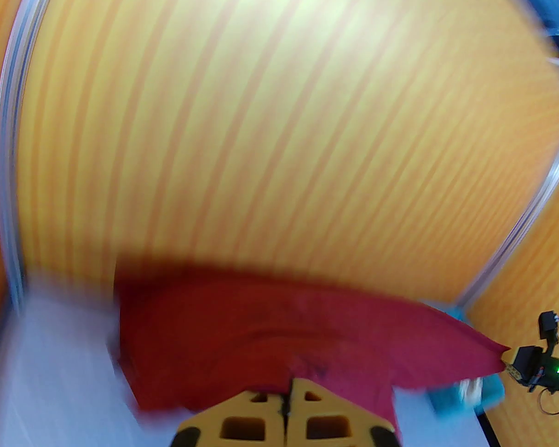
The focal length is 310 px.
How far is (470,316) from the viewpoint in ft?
2.68

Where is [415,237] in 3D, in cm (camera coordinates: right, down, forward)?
(30.2, 3.0, 63.5)

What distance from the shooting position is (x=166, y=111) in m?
0.37

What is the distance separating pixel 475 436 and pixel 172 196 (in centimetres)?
93.5

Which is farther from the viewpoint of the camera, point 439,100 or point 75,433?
point 439,100

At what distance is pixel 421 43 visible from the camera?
15.27 inches

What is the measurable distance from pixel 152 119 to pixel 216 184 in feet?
0.46

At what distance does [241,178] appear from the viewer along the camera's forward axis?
18.20 inches

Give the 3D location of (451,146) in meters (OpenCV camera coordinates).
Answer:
(0.335, -0.153, 0.517)

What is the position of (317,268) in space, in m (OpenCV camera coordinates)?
(0.076, 0.091, 0.613)

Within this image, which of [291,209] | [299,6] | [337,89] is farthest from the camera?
[291,209]

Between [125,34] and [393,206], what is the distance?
1.766 ft

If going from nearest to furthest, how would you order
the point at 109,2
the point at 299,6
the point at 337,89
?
the point at 109,2, the point at 299,6, the point at 337,89

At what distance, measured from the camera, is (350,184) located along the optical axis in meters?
0.52

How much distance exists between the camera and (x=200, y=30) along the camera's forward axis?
0.32 meters

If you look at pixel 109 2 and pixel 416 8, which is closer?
pixel 109 2

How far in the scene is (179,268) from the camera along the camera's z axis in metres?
0.53

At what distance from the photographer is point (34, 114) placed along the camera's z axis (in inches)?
12.08

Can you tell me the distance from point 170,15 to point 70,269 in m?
0.47

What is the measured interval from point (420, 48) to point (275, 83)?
0.25 meters

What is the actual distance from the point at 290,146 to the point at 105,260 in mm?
374

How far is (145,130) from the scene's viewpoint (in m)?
0.38
